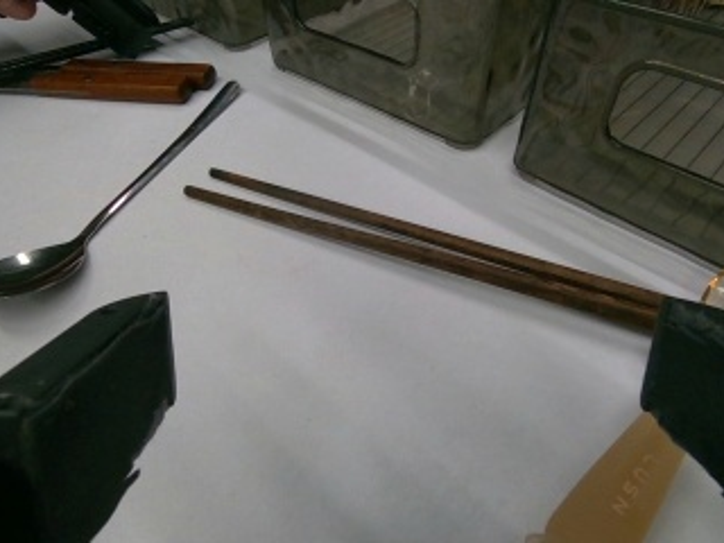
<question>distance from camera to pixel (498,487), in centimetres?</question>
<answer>13.2 centimetres.</answer>
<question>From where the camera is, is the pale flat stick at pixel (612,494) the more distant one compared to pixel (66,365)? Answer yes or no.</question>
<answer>Yes</answer>
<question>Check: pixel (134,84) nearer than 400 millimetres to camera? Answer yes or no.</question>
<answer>Yes</answer>
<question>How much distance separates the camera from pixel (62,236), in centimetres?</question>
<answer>It's roughly 20.9 centimetres from the lens.</answer>
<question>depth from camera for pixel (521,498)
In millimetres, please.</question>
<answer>About 130 millimetres from the camera.</answer>
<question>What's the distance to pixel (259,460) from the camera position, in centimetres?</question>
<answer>Depth: 14.0 centimetres.</answer>
